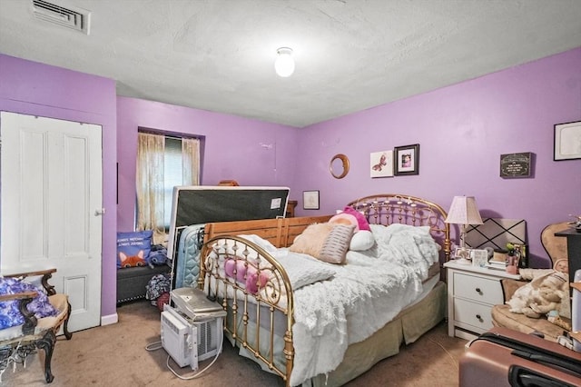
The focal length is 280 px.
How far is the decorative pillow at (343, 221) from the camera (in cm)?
322.8
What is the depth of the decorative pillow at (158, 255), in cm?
355.5
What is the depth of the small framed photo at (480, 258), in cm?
264.3
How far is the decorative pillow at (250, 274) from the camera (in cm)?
210.5
